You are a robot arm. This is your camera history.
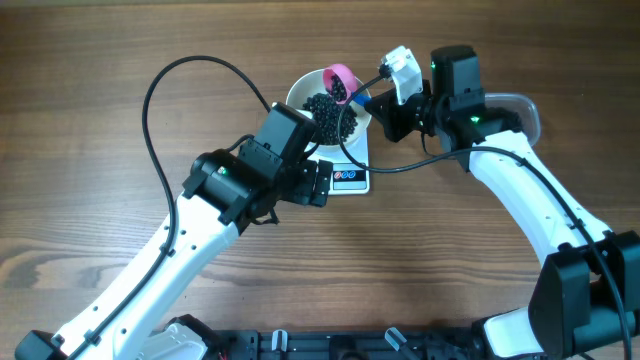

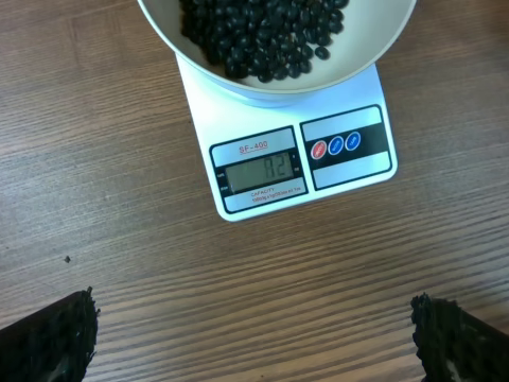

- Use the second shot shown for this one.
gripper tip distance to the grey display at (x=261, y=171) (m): 0.18
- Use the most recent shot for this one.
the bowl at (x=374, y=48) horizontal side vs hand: right
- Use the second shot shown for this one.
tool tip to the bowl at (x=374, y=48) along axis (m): 0.15
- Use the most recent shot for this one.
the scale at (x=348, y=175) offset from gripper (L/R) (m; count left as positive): -0.07
